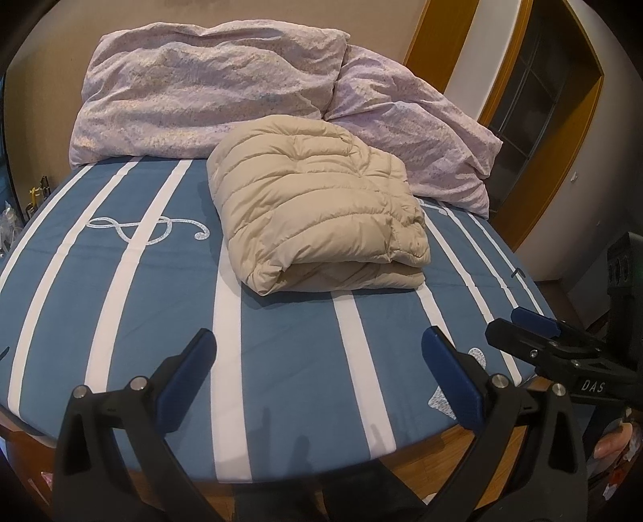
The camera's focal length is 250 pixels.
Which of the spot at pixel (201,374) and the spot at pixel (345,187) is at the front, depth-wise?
the spot at pixel (201,374)
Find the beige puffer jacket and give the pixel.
(318,209)
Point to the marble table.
This photo doesn't show any marble table.
